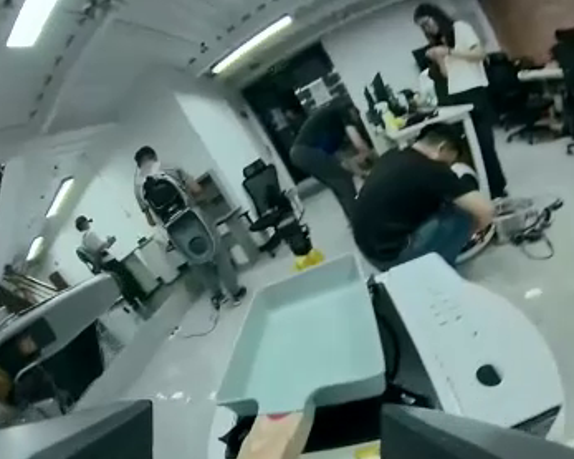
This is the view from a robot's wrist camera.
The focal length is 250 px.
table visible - Yes.
